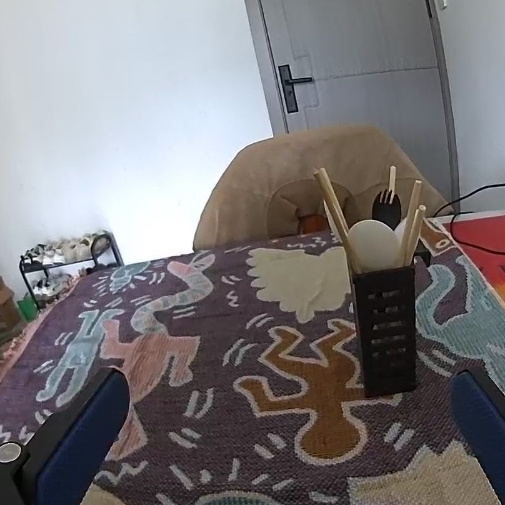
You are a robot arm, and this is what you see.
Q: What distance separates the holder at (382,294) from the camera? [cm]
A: 28.0 cm.
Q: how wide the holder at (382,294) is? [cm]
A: 4.6 cm.
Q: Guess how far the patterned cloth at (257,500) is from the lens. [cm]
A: 24.3 cm.
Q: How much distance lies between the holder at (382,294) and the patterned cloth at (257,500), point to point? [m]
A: 0.181 m.
